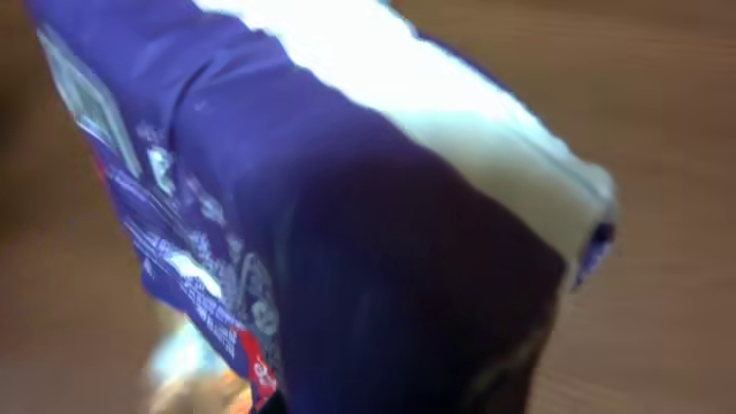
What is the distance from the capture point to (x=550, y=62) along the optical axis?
0.388 meters

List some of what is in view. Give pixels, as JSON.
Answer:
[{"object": "packet", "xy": [344, 253]}]

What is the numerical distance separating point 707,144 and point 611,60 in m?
0.120

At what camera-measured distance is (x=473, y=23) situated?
1.342 ft

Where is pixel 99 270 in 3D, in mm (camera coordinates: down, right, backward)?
(66, -268, -373)

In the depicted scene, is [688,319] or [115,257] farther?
[115,257]

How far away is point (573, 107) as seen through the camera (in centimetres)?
37.3

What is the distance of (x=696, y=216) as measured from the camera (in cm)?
33.6

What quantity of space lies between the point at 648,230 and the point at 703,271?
54 millimetres

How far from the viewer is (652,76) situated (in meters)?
0.374

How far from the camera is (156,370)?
0.342 meters

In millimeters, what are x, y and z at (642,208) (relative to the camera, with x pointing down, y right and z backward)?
(3, 257, -342)

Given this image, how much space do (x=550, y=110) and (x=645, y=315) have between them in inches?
8.11

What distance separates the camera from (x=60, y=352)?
35.5 centimetres

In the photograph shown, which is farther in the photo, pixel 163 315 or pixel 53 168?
pixel 53 168

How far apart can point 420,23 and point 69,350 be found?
1.607ft

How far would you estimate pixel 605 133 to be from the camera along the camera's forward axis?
363 mm

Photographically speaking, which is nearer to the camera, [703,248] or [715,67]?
[703,248]
